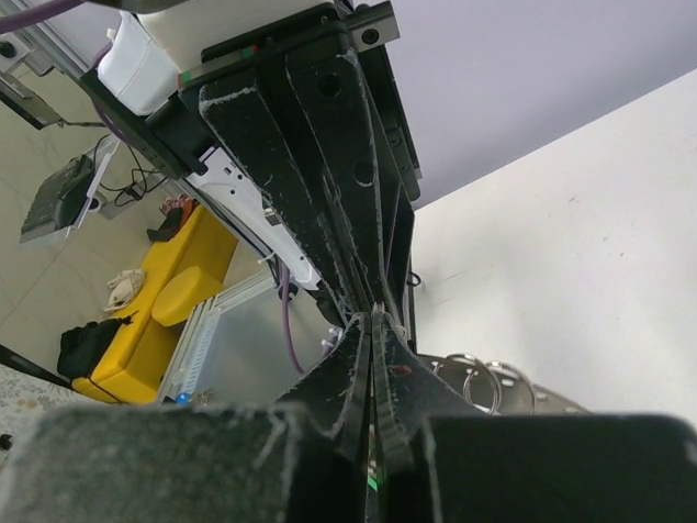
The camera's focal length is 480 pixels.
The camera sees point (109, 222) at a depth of 123.3 inches.
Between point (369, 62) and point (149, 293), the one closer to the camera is point (369, 62).
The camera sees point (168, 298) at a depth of 103.4 inches.
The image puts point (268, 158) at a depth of 6.7 inches.
